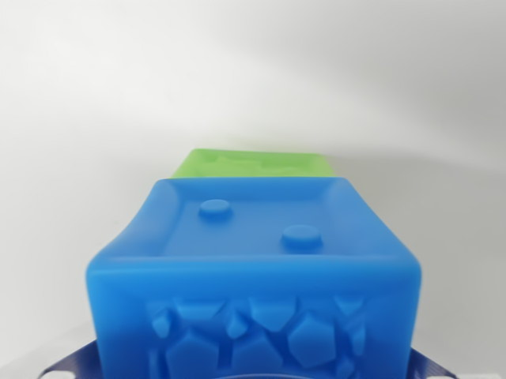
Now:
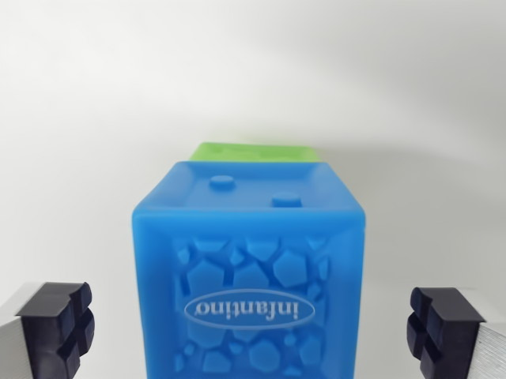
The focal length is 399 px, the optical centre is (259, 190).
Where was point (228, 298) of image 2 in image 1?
out of view
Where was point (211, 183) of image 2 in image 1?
[201, 212]
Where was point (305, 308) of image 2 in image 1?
out of view
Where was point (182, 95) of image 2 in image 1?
[169, 97]
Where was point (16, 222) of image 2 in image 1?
out of view
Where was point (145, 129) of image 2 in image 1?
[126, 137]
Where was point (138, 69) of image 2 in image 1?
[118, 67]
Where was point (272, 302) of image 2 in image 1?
out of view
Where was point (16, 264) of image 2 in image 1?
out of view
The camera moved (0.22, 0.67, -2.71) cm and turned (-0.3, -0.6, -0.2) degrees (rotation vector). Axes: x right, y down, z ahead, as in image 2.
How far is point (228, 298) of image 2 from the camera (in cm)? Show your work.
In image 1: out of view, so can't triangulate
Depth ≈ 9.7 cm
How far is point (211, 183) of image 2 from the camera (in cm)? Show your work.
In image 1: (201, 212)
Lens distortion: small
Corrected for the turn = (201, 212) rotated by (0.3, 0.6, 0.2) degrees = (205, 210)
Disparity in y = 210 - 183 = 27 px
Pixels from centre = 210 - 190 = 20 px
Depth = (focal length * move down - pixels from centre * move ahead) / disparity = (399 * 0.67 - 20 * (-2.71)) / 27 = (267.33 - (-54.2)) / 27 = 321.53 / 27 = 11.9 cm
